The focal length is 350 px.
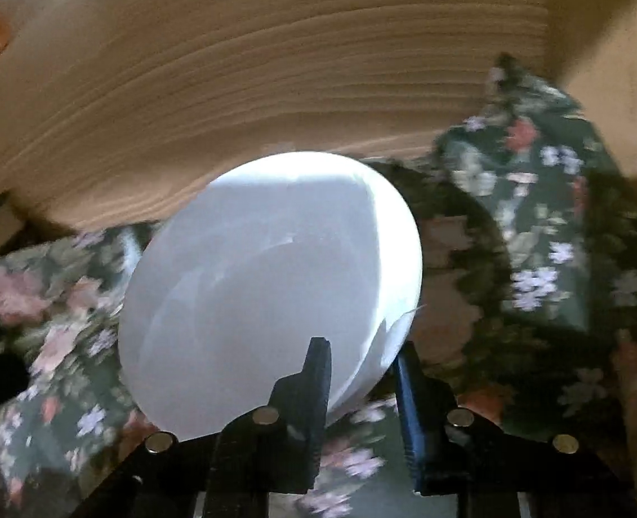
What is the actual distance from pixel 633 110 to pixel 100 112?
1.056 ft

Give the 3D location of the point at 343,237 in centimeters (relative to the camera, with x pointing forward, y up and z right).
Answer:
(18.4, 1.2, 1.3)

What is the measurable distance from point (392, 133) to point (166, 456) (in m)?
0.227

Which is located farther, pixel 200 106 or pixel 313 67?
pixel 200 106

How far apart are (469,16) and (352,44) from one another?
73 millimetres

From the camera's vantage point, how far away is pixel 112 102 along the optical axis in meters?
0.207

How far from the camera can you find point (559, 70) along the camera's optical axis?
13.5cm

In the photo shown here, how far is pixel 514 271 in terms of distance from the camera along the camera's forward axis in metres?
0.179

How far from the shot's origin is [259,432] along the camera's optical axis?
0.072m

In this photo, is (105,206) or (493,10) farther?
(105,206)

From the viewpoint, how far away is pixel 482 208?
0.210 meters

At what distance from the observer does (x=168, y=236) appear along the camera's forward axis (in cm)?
20.1

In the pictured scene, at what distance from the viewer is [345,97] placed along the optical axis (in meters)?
0.208

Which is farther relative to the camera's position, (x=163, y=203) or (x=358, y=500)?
(x=163, y=203)

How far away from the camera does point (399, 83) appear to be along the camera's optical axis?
19.7cm

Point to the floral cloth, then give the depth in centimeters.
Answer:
[537, 232], 17.6 centimeters

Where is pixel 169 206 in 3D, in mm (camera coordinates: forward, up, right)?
(286, 46, -133)

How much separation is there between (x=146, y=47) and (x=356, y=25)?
135 millimetres

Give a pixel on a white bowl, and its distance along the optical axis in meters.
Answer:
(267, 288), 0.196 meters
